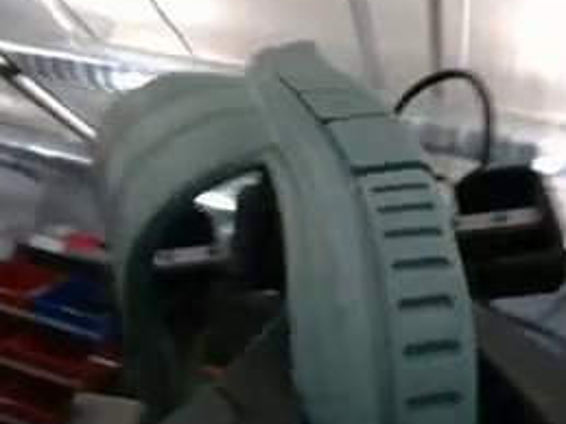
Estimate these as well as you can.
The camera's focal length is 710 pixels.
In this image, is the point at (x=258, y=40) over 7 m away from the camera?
No.

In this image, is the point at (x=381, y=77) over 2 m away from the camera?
Yes.

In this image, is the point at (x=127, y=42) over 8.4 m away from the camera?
No.

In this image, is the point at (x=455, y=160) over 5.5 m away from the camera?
No.

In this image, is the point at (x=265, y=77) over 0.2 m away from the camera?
No.

